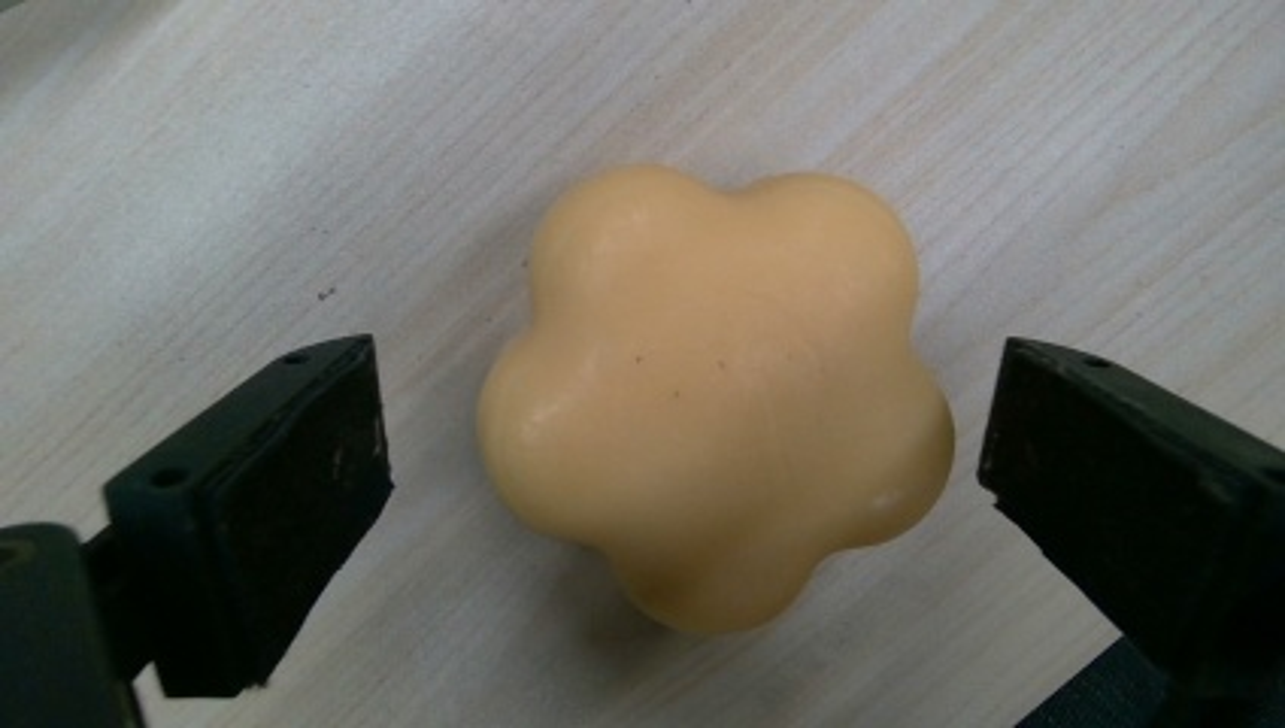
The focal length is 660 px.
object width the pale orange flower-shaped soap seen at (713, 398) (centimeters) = 6
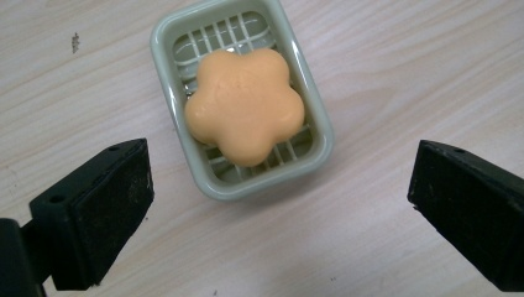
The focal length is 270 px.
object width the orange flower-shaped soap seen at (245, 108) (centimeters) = 6
